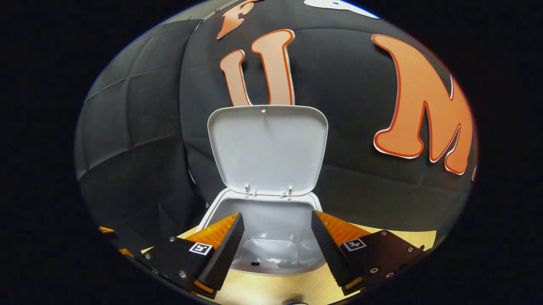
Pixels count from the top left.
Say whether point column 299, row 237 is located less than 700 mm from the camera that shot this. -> Yes
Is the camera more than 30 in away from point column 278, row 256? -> No
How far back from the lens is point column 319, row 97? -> 24.6 cm.
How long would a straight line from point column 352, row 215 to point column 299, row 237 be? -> They're about 19.5 cm apart.
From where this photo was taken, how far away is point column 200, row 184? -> Roughly 82.8 cm.
